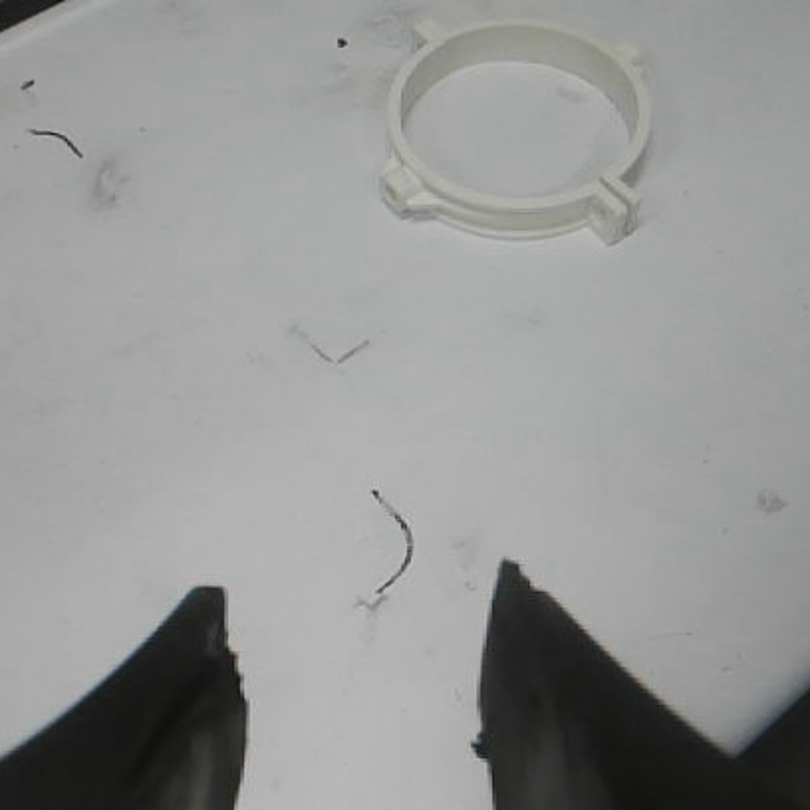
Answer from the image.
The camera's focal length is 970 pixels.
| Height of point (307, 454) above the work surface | 0 millimeters |
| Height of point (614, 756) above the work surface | 254 millimeters |
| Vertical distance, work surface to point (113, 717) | 252 millimeters |
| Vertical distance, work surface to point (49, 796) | 263 millimeters |
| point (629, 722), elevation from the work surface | 250 millimeters |
